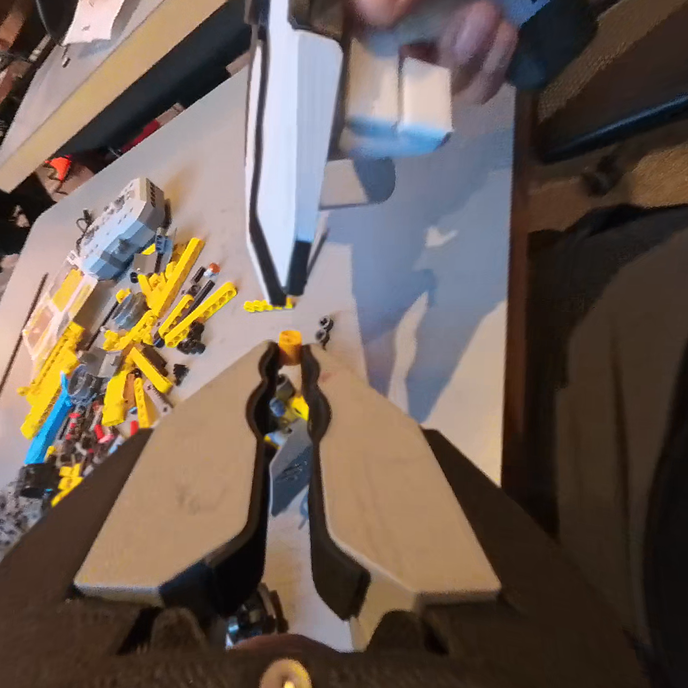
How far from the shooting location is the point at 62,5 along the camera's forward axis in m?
0.69

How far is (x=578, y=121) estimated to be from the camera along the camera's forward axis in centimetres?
25.9

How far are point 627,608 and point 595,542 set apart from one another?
0.03 m

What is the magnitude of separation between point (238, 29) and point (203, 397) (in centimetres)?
47.5

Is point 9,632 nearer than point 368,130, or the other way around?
point 9,632

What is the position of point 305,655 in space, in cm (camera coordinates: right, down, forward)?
(-0.5, 3.9, 4.9)

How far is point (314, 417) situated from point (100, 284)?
1.403 feet

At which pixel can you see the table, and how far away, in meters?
(433, 263), 0.222 meters

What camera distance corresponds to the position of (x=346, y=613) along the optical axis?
7.1cm

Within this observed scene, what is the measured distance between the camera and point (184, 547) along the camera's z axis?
6.4 cm

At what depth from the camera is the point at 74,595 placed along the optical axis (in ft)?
0.18

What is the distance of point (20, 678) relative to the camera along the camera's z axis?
4.5cm

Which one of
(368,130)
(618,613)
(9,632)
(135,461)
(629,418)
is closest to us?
(9,632)

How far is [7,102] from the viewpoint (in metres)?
1.65

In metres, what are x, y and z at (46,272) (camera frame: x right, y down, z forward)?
(-0.413, -0.095, 0.557)

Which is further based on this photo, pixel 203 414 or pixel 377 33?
pixel 377 33

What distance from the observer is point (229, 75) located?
52.4cm

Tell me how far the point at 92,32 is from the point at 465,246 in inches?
19.79
